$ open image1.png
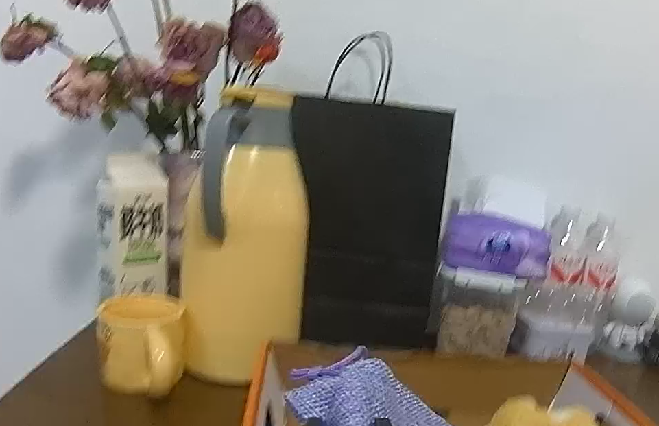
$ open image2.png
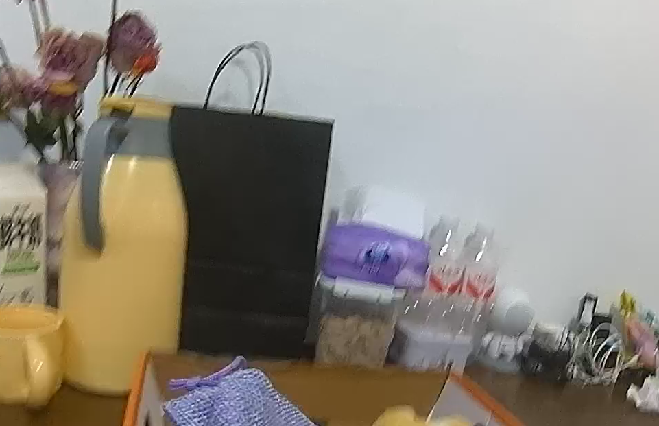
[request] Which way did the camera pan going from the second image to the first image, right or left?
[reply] Left.
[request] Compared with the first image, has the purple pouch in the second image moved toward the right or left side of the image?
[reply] Left.
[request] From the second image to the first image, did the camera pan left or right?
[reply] Left.
